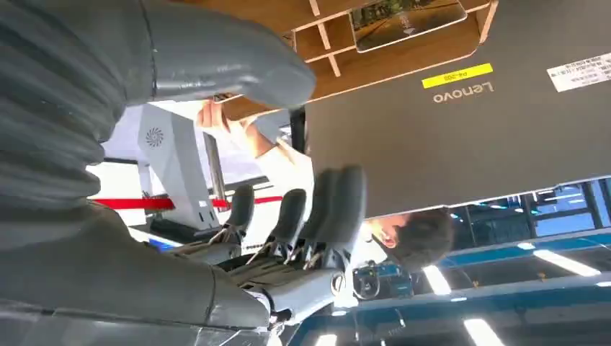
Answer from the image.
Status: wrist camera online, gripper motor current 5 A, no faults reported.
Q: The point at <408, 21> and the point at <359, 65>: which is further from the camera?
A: point at <359, 65>
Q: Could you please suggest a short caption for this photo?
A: Upside-down robot wrist view indoors
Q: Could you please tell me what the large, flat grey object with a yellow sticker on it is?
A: It is a Lenovo laptop.
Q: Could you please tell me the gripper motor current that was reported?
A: 5 A
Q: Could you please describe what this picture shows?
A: An upside-down view from a robot's wrist shows its dark gripper fingers, a grey Lenovo laptop, a wooden shelf and a person in a large indoor space with bright ceiling lights.
